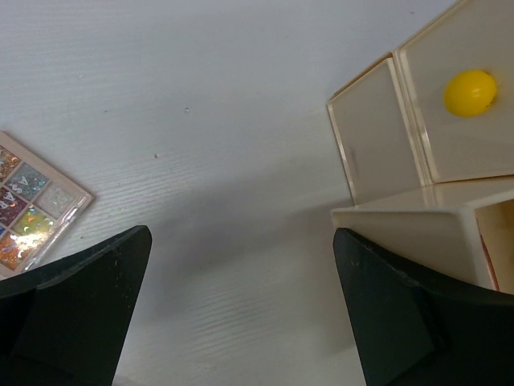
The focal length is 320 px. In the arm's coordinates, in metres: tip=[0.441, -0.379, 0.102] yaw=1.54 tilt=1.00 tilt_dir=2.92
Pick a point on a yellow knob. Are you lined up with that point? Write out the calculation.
Yellow knob: pixel (471, 91)
Where the gripper would land if lowered straight down: (216, 231)
Error right in the image: about 0.083 m
Error up in the image: about 0.059 m
Image right, in the arm's axes = (cos(yaw), sin(yaw)) = (cos(1.54), sin(1.54)) = (0.031, 1.000)
Image up, in the arm's axes = (-sin(yaw), cos(yaw)) = (-1.000, 0.031)
Move = error right * image right + error up * image up = 0.083 * (0.031, 1.000) + 0.059 * (-1.000, 0.031) = (-0.056, 0.085) m
Target = tip + move = (0.441, -0.379) + (-0.056, 0.085) = (0.385, -0.294) m
Length of the move = sqrt((-0.056)^2 + 0.085^2) = 0.102 m
Lined up (within 0.02 m)? 0.102 >= 0.02, so no
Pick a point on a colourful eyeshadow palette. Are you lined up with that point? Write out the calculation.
Colourful eyeshadow palette: pixel (32, 214)
Where the gripper would land if lowered straight down: (216, 231)
Error right in the image: about -0.115 m
Error up in the image: about 0.009 m
Image right, in the arm's axes = (cos(yaw), sin(yaw)) = (cos(1.54), sin(1.54)) = (0.031, 1.000)
Image up, in the arm's axes = (-sin(yaw), cos(yaw)) = (-1.000, 0.031)
Move = error right * image right + error up * image up = -0.115 * (0.031, 1.000) + 0.009 * (-1.000, 0.031) = (-0.013, -0.115) m
Target = tip + move = (0.441, -0.379) + (-0.013, -0.115) = (0.428, -0.494) m
Length of the move = sqrt((-0.013)^2 + (-0.115)^2) = 0.116 m
Lined up (within 0.02 m)? 0.116 >= 0.02, so no
